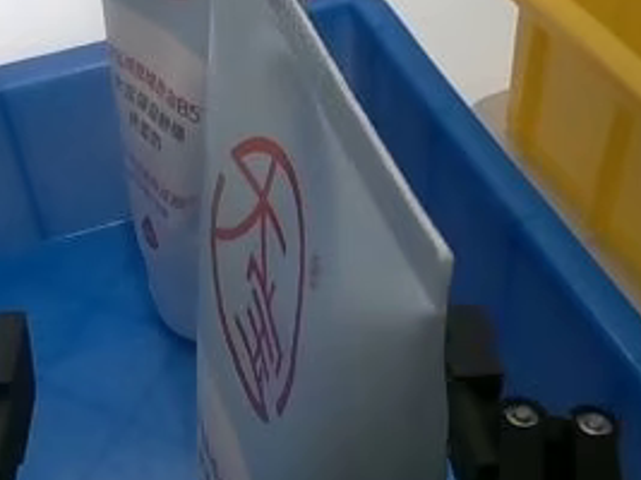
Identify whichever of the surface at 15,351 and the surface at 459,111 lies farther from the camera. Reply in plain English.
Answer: It would be the surface at 459,111.
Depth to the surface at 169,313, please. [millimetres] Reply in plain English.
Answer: The depth is 301 millimetres.
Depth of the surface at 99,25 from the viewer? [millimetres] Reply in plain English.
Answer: About 418 millimetres.
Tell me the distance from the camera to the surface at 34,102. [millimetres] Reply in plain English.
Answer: Roughly 307 millimetres.
